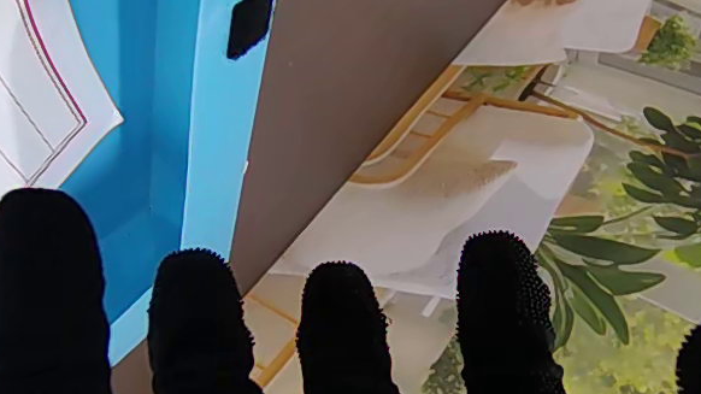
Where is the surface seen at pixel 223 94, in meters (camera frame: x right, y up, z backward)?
(-0.050, 0.040, -0.265)

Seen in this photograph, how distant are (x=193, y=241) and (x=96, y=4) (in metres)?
0.119

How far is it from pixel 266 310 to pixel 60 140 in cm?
35.3

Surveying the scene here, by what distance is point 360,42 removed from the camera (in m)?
0.526

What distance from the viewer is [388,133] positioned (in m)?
0.717

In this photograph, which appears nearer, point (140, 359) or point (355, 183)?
point (140, 359)

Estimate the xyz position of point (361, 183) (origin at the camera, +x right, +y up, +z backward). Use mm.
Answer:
(12, 13, -675)

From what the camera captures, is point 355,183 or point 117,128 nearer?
point 117,128

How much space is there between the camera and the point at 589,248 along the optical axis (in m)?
0.627

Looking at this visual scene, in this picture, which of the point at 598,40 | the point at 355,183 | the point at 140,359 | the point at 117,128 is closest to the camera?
the point at 117,128

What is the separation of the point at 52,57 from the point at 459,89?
1.908 feet

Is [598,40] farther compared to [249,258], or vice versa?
[598,40]

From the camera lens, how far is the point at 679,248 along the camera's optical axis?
0.629 meters

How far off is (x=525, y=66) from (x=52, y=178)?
63.1cm

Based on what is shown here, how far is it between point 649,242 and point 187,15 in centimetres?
54.4

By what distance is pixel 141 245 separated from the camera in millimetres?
303

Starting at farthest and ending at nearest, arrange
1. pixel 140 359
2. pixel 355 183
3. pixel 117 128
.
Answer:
1. pixel 355 183
2. pixel 140 359
3. pixel 117 128

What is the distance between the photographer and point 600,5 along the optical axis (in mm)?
881

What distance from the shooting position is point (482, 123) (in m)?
0.725

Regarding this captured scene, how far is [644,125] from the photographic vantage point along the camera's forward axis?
73.7 cm

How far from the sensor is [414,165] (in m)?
0.685

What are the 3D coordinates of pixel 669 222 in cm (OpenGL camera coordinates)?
(31.4, -2.6, -65.0)

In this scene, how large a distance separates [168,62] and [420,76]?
0.502 metres
